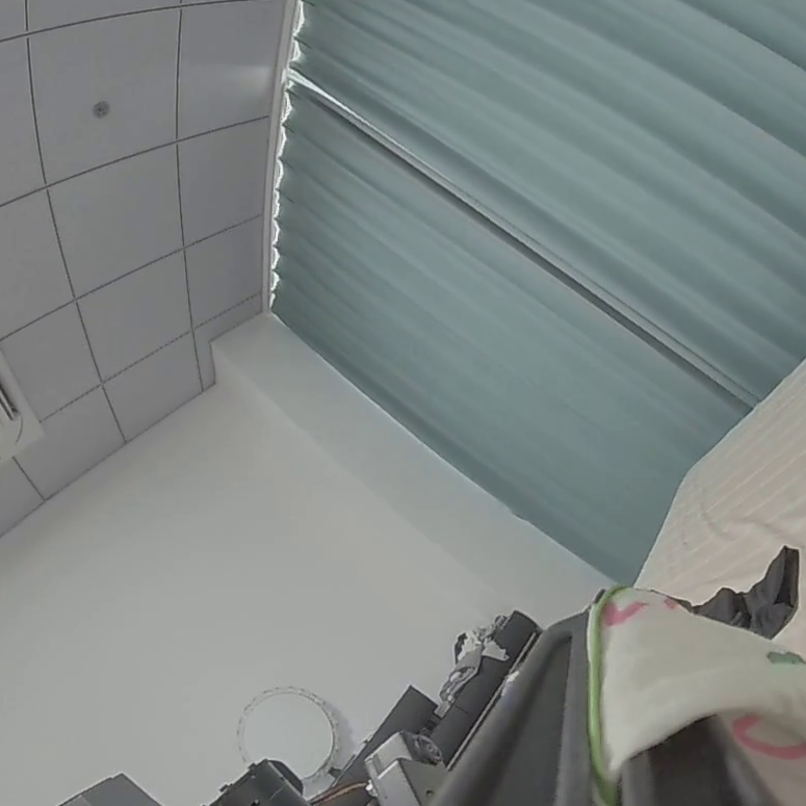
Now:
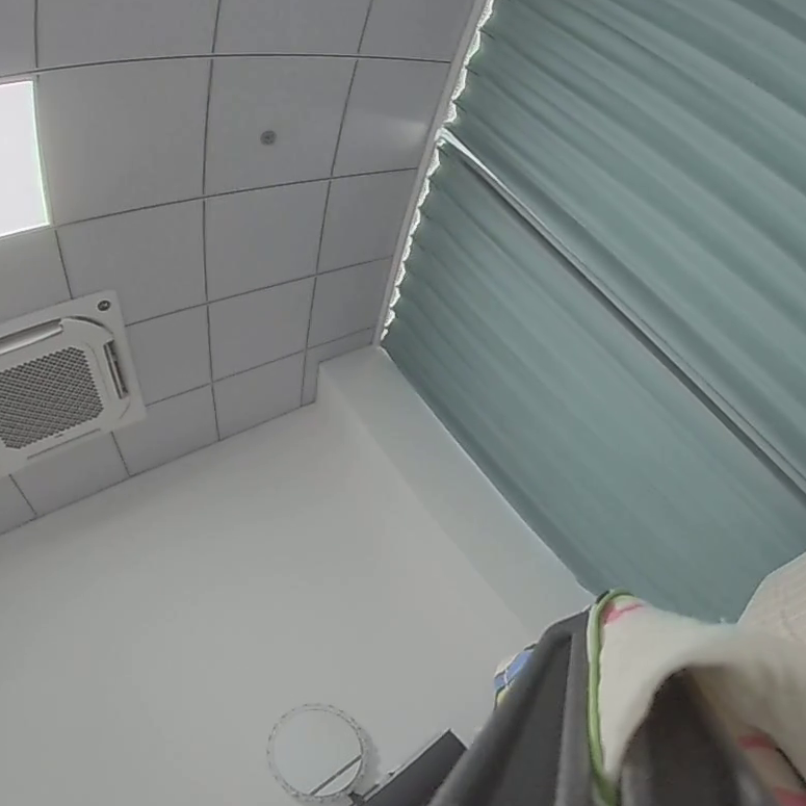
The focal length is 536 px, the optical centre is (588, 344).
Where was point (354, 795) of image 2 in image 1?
[331, 770]
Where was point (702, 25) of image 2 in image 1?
out of view
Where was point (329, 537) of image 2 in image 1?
[254, 517]
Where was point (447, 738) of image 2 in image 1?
[412, 695]
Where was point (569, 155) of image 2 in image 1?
[418, 71]
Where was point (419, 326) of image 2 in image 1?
[303, 282]
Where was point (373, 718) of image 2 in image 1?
[338, 692]
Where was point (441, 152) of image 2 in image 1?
[291, 94]
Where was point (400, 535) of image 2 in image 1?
[326, 500]
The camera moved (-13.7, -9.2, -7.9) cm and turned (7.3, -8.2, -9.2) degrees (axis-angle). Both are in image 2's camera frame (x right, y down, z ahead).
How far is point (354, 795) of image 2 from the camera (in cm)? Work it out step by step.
In image 1: (331, 770)
Lens distortion: too large to triangulate
Depth by eye: about 198.5 cm
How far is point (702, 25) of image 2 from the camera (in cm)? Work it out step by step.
In image 1: out of view, so can't triangulate
Depth by eye: about 166.0 cm
